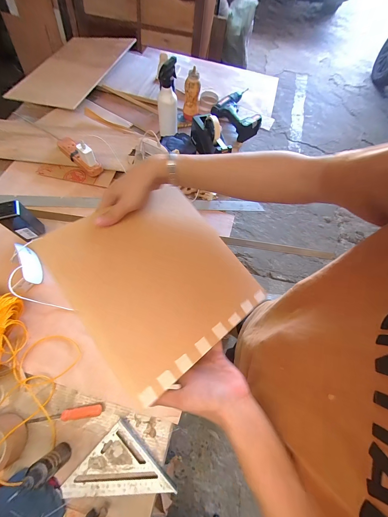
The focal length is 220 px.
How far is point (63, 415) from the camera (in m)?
0.481
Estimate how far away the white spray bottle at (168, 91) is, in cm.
76.8
